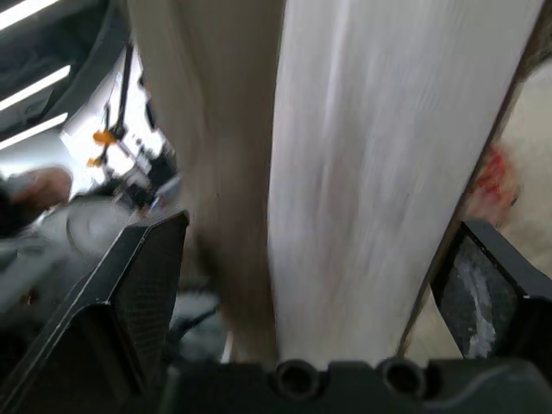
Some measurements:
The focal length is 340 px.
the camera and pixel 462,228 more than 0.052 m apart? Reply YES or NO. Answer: YES
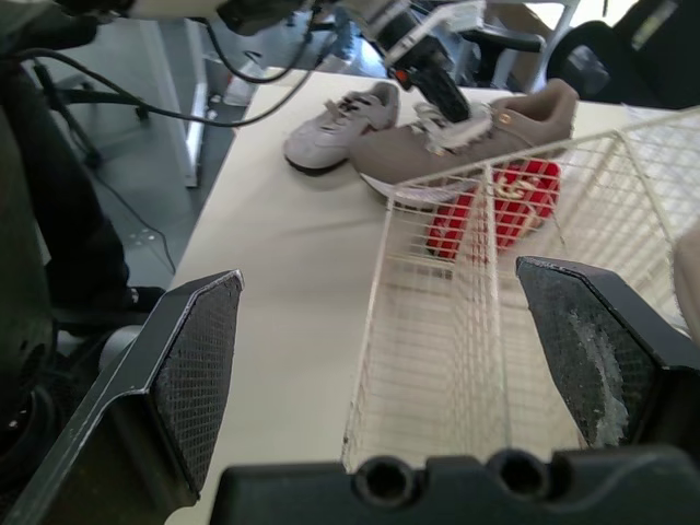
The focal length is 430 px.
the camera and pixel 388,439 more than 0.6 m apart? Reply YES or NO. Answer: NO
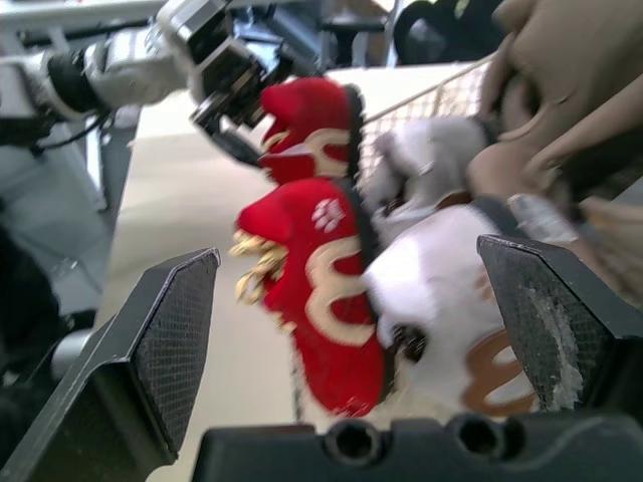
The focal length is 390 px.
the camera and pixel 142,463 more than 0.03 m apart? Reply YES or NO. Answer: YES
